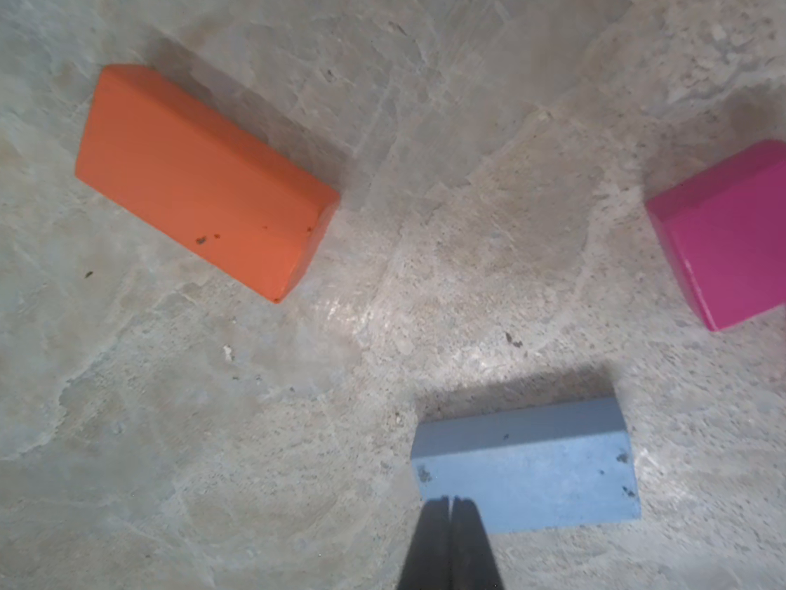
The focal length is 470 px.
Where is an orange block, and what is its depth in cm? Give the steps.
Location: (166, 156)
Edges: (164, 233), (233, 125)
Size in the image = √((233 - 164)² + (233 - 125)²) = 128 px
Physical size ≈ 3.1 cm
Depth = focal length · physical size / size in the image = 470 · 3.1 / 128 = 11.4 cm
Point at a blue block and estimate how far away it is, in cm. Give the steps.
Location: (541, 463)
Edges: (419, 485), (631, 457)
Size in the image = √((631 - 419)² + (485 - 457)²) = 214 px
Physical size ≈ 5.9 cm
Depth = focal length · physical size / size in the image = 470 · 5.9 / 214 = 13.0 cm
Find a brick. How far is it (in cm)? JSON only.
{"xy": [742, 223], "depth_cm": 10.1}
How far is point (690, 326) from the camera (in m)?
0.126
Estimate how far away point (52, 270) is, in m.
0.149
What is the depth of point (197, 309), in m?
0.146
